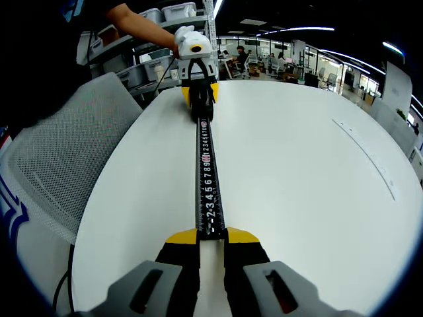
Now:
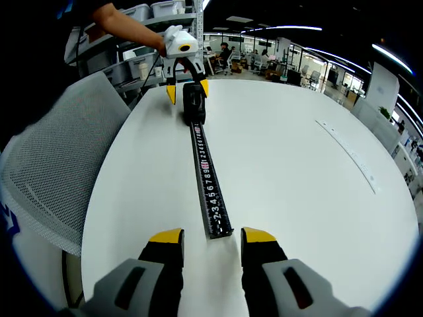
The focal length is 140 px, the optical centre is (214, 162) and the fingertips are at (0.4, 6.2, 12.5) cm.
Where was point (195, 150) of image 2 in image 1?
[198, 143]
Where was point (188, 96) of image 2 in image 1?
[194, 91]
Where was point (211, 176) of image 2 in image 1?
[211, 169]
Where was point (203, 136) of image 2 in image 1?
[209, 130]
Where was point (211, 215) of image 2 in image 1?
[204, 212]
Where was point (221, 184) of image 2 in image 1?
[222, 179]
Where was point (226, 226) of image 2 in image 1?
[219, 226]
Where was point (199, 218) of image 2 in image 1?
[193, 214]
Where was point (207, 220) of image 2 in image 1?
[198, 217]
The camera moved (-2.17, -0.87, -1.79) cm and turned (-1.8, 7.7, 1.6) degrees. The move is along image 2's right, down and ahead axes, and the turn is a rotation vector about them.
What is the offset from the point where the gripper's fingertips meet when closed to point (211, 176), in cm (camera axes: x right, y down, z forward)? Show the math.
Same point in image 1: (211, 169)
Lens distortion: small
Corrected for the turn = (211, 169) rotated by (1.8, -7.7, -1.6) degrees = (192, 165)
Shift in x = 192 - 211 = -19 px
Pixels from centre = 192 - 214 = -22 px
Depth = (focal length * move right - pixels from centre * move ahead) / shift = (140 * (-2.17) - (-22) * (-1.79)) / (-19) = (-303.8 - 39.38) / (-19) = -343.18 / (-19) = 18.1 cm
Right of the camera = (x - centre x) * depth / focal length = (211 - 214) * 18.1 / 140 = -0.4 cm
Down from the camera = (y - centre y) * depth / focal length = (176 - 162) * 18.1 / 140 = 1.8 cm
From the fingertips = (right, down, depth) - fingertips = (-0.4, 1.8, 18.1) - (0.4, 6.2, 12.5) = (-0.8, -4.4, 5.6) cm
Between the fingers? no
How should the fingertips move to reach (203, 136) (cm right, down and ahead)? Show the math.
Same point in image 1: (209, 130)
Lens distortion: small
Corrected for the turn = (209, 130) rotated by (1.8, -7.7, -1.6) degrees = (189, 125)
Shift in x = 189 - 203 = -14 px
Pixels from centre = 189 - 214 = -25 px
Depth = (focal length * move right - pixels from centre * move ahead) / shift = (140 * (-2.17) - (-25) * (-1.79)) / (-14) = (-303.8 - 44.75) / (-14) = -348.55 / (-14) = 24.9 cm
Right of the camera ≈ -2.0 cm
Down from the camera ≈ -4.8 cm
From the fingertips = (right, down, depth) - fingertips = (-2.0, -4.8, 24.9) - (0.4, 6.2, 12.5) = (-2.4, -11.0, 12.4) cm
Between the fingers? no
